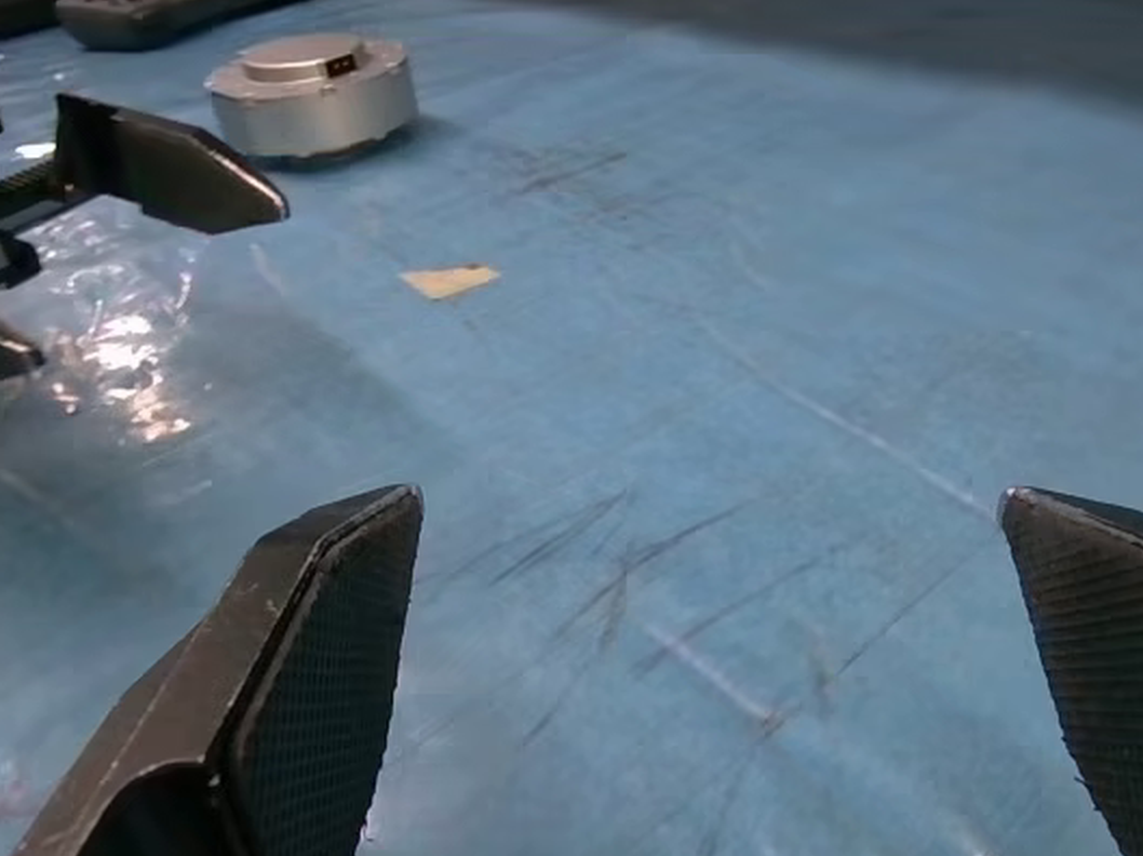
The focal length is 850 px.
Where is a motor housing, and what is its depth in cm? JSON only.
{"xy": [312, 94], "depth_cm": 35.8}
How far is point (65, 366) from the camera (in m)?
0.259
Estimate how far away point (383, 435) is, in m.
0.218
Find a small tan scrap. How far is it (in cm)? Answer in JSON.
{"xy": [450, 279], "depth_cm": 27.8}
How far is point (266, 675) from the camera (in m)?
0.064
